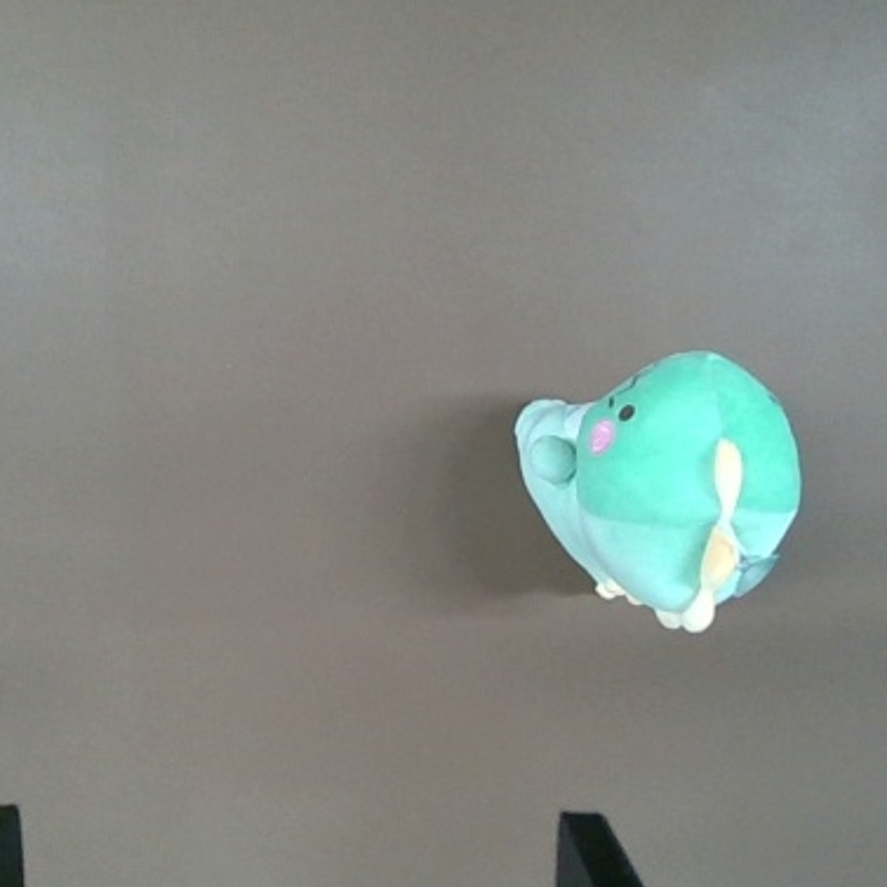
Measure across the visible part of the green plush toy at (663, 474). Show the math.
Real size ≈ 12.1 cm
Edge pixels: (632, 377), (712, 621)
Size in pixels = √((712 - 632)² + (621 - 377)²) = 257 px
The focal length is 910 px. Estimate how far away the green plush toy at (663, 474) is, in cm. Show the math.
Depth = focal length × real size / size in pixels = 910 × 12.1 / 257 = 42.8 cm
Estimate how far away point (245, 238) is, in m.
0.558
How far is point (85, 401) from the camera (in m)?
0.577
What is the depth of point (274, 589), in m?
0.602
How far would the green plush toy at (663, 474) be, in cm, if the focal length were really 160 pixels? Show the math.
Depth = focal length × real size / size in pixels = 160 × 12.1 / 257 = 7.5 cm
